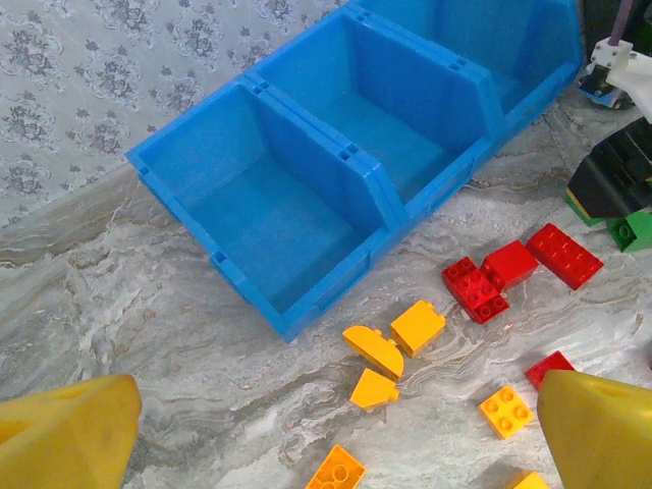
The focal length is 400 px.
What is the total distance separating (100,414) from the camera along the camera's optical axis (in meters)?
0.080

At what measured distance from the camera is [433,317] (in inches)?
14.34

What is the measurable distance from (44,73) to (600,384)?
56.9 cm

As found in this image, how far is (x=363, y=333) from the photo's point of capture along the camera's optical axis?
0.366 meters

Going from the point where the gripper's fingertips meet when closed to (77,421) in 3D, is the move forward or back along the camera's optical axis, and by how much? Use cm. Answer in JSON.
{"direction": "back", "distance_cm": 2.0}

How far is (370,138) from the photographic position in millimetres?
511

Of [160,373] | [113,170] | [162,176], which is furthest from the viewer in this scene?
[113,170]

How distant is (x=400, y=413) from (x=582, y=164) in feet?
0.886

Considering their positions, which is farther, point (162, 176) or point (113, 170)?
point (113, 170)

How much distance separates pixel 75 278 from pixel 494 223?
0.491 metres

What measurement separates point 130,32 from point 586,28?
56.1 cm

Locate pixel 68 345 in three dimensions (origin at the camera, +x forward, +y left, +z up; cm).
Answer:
(43.5, 28.8, -11.1)

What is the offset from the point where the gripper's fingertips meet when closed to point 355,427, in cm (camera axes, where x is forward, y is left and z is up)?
(26.5, -2.0, -12.9)

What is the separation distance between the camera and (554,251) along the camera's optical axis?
39.1cm

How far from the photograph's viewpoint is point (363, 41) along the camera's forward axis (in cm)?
46.9

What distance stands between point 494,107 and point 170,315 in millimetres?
405

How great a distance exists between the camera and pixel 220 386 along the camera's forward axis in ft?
1.286

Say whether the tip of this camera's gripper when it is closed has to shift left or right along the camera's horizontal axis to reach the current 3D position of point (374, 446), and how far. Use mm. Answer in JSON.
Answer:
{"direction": "right", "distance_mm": 37}

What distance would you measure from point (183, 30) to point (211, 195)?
206 mm

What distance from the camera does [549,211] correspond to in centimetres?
43.3

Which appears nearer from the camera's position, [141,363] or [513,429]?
[513,429]

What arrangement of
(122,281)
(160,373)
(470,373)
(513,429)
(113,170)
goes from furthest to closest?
(113,170) → (122,281) → (160,373) → (470,373) → (513,429)

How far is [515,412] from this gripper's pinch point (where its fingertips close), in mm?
300

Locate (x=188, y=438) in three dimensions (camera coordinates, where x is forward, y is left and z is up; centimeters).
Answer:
(37.2, 13.3, -18.2)

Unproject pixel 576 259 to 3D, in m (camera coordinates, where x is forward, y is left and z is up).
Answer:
(0.384, -0.237, -0.014)

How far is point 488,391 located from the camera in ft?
1.172

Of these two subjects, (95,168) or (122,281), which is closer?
(122,281)
